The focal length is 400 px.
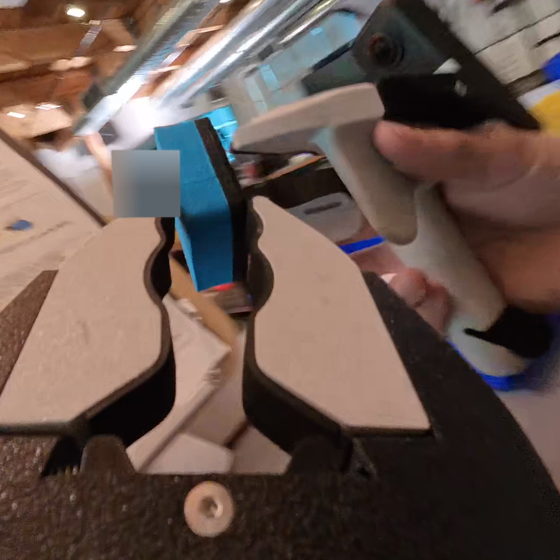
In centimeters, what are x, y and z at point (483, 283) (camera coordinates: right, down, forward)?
(8.8, -0.1, 20.2)

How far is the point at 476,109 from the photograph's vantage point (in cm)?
17.1

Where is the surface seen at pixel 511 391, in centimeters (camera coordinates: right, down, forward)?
(18.2, 8.6, 37.9)

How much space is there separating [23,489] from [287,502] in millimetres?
35

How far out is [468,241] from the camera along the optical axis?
205 millimetres

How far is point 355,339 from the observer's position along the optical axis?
82 millimetres

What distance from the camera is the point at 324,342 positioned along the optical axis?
0.263 ft

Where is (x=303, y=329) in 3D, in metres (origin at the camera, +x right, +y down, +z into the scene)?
(0.003, 0.009, 0.082)

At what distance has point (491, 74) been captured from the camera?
0.218m

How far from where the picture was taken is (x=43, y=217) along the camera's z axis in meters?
0.394

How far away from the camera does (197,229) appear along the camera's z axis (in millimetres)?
121

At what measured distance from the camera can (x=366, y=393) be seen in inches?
2.87

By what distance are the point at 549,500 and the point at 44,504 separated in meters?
0.066

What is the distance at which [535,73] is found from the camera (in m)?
4.547

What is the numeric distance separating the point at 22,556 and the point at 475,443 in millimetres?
62
